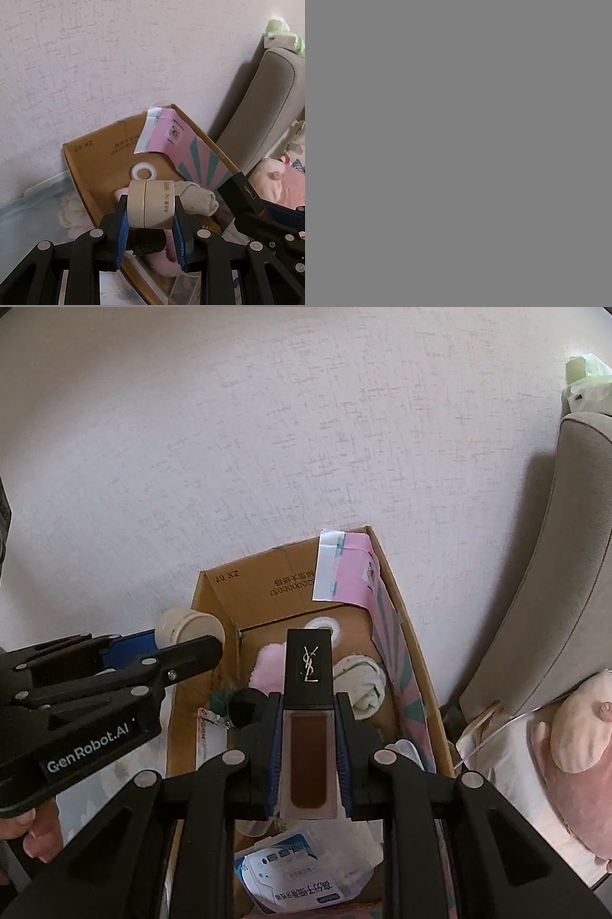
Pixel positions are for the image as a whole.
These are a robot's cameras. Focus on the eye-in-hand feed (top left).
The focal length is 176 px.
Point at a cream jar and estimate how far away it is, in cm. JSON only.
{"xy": [151, 204], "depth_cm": 10.6}
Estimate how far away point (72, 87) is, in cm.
17.7
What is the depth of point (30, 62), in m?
0.119
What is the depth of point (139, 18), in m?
0.152
